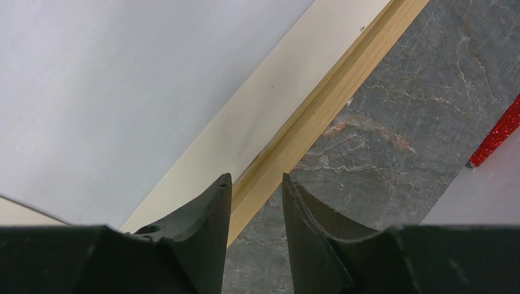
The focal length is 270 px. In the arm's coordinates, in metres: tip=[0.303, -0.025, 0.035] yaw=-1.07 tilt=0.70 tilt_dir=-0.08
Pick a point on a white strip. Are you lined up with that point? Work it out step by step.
White strip: at (276, 88)
Where the gripper would land if lowered straight down: (239, 162)
Offset right in the picture: about 0.026 m
Offset up in the picture: about 0.046 m
Picture right, in the arm's axes = (cos(yaw), sin(yaw)) = (cos(-1.07), sin(-1.07)) = (0.480, -0.877)
Picture up, in the arm's axes = (-sin(yaw), cos(yaw)) = (0.877, 0.480)
Move = offset right * picture right + offset up * picture up = 0.026 * (0.480, -0.877) + 0.046 * (0.877, 0.480) = (0.053, -0.001) m
Goal = tip + move = (0.303, -0.025) + (0.053, -0.001) = (0.356, -0.026) m
Length of the move = sqrt(0.053^2 + (-0.001)^2) = 0.053 m
Lined up (within 0.02 m)? 0.053 >= 0.02, so no
